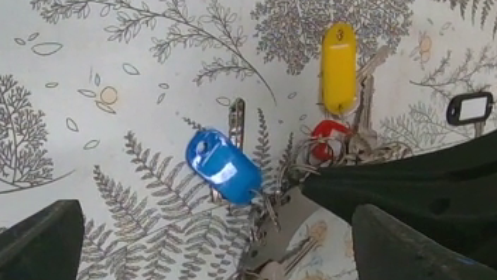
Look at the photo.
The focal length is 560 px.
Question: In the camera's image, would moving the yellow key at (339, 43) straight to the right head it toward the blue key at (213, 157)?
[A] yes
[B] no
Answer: [B] no

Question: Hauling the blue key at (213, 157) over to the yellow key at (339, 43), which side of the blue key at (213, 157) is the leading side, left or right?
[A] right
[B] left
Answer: [A] right

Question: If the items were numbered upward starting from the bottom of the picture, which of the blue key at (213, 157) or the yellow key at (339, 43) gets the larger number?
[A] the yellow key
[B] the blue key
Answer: [A] the yellow key

